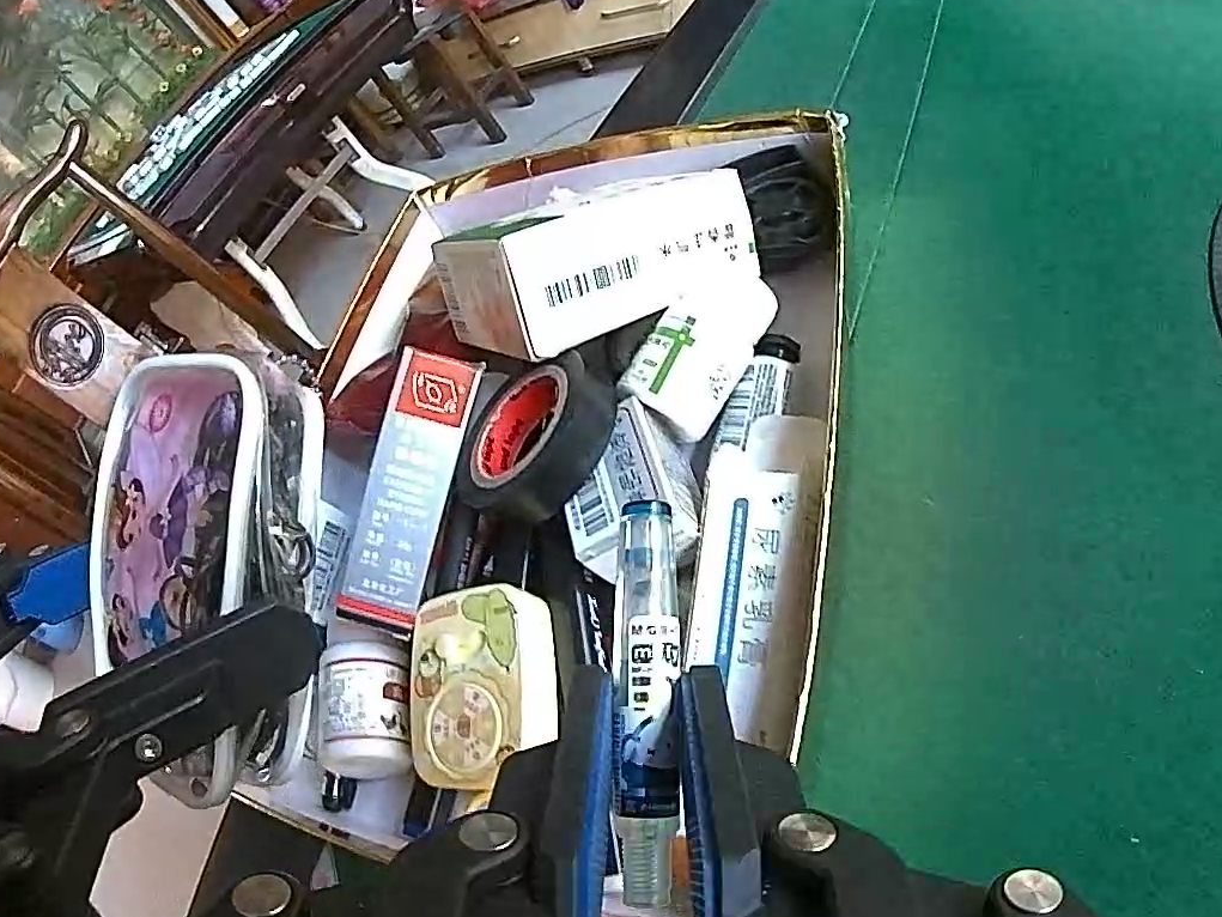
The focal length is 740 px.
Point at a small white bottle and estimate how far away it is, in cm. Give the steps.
Pixel: (705, 352)
Edges: (661, 318), (743, 372)
Size in the image = √((743 - 661)² + (372 - 318)²) = 98 px
Actual size ≈ 3.1 cm
Distance from the camera = focal length × actual size / size in the image = 740 × 3.1 / 98 = 23.4 cm
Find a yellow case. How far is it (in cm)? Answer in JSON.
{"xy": [472, 690], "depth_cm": 20.5}
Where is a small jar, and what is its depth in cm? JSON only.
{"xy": [365, 705], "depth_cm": 22.4}
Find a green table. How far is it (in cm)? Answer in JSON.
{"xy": [1094, 557], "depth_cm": 18.6}
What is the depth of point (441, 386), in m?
0.218
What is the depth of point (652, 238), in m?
0.227
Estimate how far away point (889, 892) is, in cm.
6.6
